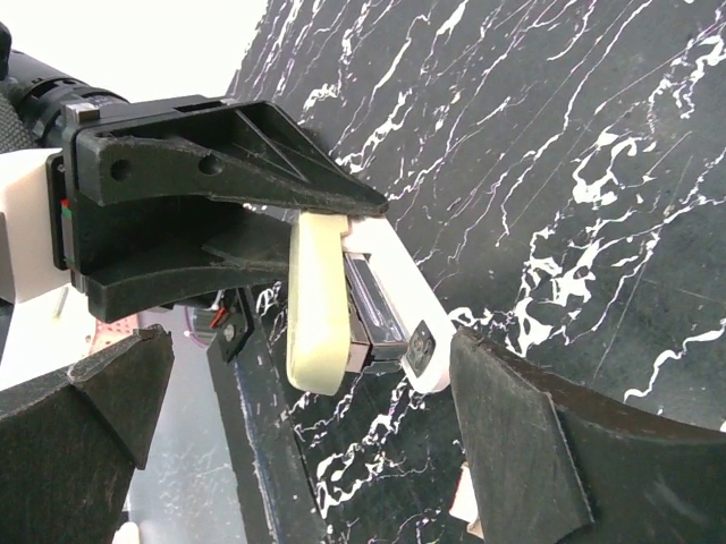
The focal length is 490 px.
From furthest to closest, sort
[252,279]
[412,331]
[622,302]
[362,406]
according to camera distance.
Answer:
[362,406]
[622,302]
[252,279]
[412,331]

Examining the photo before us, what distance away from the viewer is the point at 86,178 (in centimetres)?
16.0

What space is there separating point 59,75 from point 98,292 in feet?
0.387

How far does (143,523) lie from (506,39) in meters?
0.795

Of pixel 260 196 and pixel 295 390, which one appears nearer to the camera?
pixel 260 196

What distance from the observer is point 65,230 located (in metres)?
0.178

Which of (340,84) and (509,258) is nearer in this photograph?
(509,258)

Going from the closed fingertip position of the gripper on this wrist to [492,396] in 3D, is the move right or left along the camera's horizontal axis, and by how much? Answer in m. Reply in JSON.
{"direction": "right", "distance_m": 0.045}

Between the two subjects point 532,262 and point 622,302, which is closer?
point 622,302

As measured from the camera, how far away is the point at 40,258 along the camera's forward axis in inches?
7.07

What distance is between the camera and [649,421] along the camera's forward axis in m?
0.075

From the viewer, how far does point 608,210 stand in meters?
0.267

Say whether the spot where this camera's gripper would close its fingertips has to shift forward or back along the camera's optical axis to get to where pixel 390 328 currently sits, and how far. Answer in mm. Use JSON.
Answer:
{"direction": "forward", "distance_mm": 25}

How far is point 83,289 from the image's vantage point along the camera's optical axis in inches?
7.55

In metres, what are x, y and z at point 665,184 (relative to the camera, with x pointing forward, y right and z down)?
(0.248, 0.147, -0.043)

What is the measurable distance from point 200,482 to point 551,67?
0.570 meters

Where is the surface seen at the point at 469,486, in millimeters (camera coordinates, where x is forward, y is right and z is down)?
(289, 62, 126)

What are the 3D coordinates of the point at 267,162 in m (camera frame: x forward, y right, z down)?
(0.214, -0.042, -0.048)

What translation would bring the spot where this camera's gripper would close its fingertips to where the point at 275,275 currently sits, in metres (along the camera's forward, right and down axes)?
(0.073, -0.023, -0.017)

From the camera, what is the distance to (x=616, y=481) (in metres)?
0.063

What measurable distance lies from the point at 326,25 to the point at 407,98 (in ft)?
0.639

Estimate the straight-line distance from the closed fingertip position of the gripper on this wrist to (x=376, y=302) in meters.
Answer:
0.042

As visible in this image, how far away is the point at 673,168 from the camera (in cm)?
24.7

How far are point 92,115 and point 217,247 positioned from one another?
0.076 meters

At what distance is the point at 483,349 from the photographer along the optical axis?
4.66 inches

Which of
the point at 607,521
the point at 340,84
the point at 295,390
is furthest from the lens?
the point at 340,84

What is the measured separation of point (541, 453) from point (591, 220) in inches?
8.57
